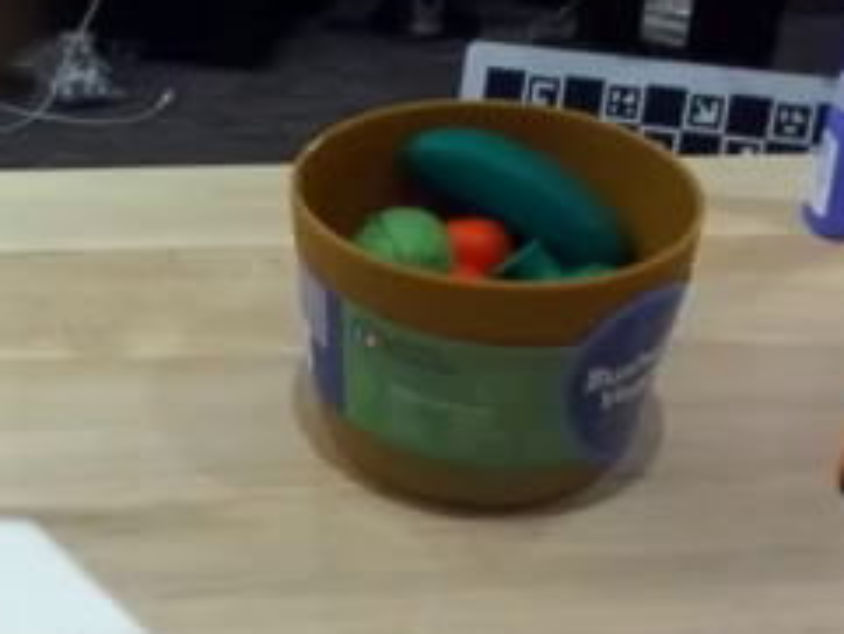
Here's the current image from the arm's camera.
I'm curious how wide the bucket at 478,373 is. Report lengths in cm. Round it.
12
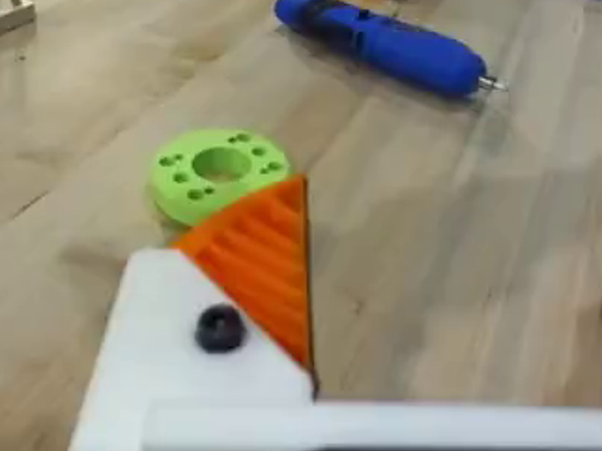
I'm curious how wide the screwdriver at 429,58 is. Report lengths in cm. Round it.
4
